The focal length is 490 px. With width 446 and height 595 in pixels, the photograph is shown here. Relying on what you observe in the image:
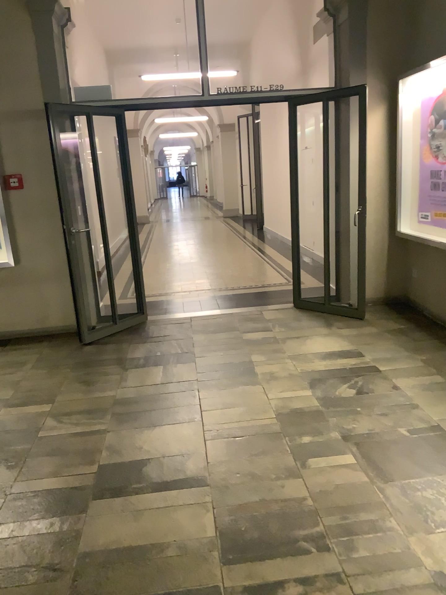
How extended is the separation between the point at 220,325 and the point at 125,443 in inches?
83.9

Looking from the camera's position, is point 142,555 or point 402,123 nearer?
point 142,555

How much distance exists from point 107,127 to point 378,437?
356 cm

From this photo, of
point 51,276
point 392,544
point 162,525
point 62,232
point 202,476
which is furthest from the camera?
point 51,276

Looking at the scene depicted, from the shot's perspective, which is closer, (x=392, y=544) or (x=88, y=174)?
(x=392, y=544)

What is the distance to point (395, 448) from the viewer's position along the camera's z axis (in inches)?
102

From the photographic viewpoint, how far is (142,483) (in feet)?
8.04

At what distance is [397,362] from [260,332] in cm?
130

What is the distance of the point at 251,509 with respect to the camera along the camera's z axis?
2221mm

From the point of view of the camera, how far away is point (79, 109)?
432 cm

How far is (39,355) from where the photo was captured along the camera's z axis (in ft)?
14.3

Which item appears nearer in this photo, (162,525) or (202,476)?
(162,525)

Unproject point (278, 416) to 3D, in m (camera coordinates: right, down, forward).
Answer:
(0.35, 0.76, 3.03)

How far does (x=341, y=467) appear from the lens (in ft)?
8.13

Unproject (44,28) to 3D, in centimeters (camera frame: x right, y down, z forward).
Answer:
(-157, -231, 436)

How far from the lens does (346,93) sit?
15.9ft

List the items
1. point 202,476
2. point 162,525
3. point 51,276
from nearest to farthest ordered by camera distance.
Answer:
point 162,525 < point 202,476 < point 51,276

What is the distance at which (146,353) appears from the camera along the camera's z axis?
423cm

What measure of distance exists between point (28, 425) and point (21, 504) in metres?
0.81

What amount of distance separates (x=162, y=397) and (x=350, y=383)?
130 cm

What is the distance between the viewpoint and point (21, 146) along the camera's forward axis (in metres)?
4.54

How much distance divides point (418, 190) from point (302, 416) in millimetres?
2686

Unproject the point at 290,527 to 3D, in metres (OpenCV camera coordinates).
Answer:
(0.29, 1.00, 2.09)
